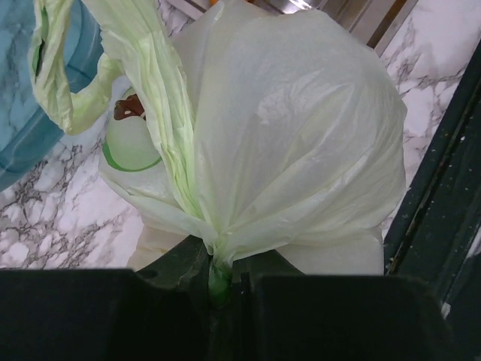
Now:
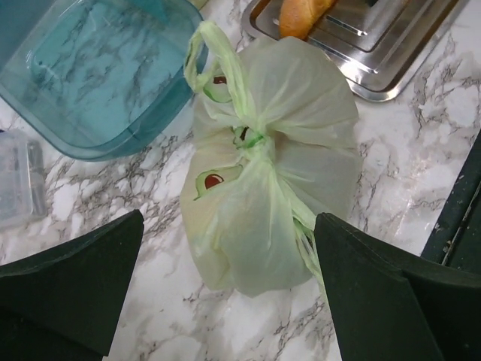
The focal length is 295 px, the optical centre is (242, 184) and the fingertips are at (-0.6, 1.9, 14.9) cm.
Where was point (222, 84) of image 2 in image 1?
[134, 119]
